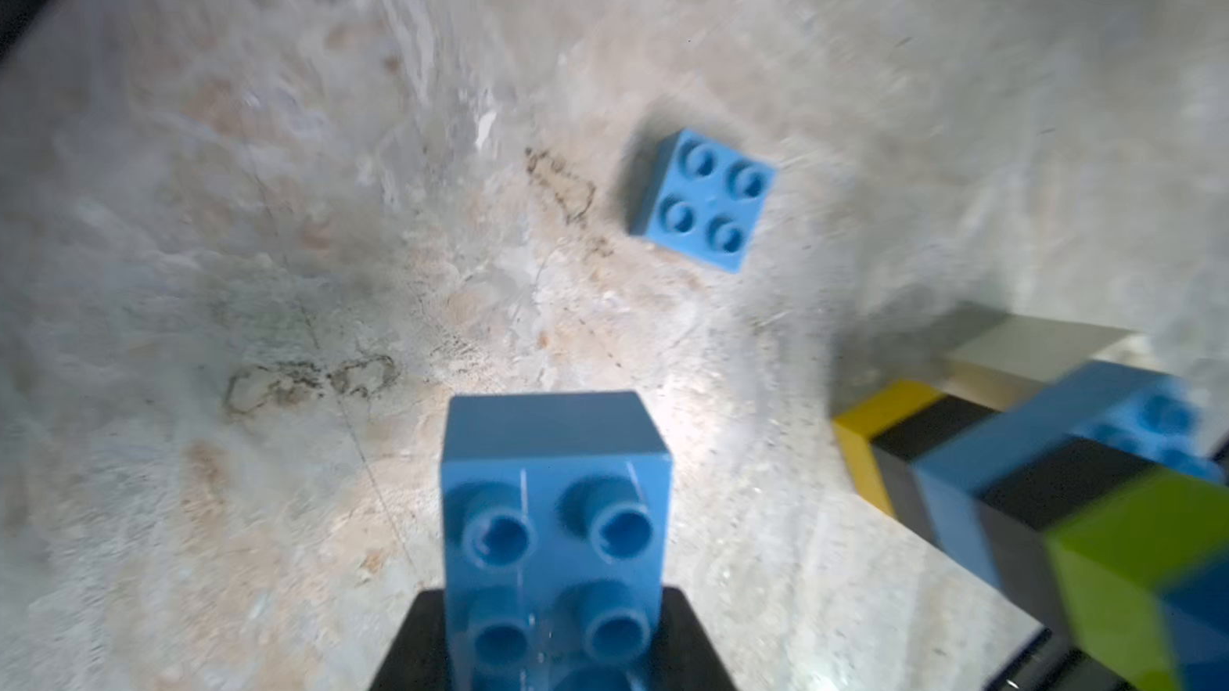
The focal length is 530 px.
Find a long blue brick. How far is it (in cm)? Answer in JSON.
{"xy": [555, 487], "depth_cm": 6.6}
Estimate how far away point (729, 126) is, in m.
0.174
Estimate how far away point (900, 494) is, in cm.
16.9
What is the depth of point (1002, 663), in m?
0.214
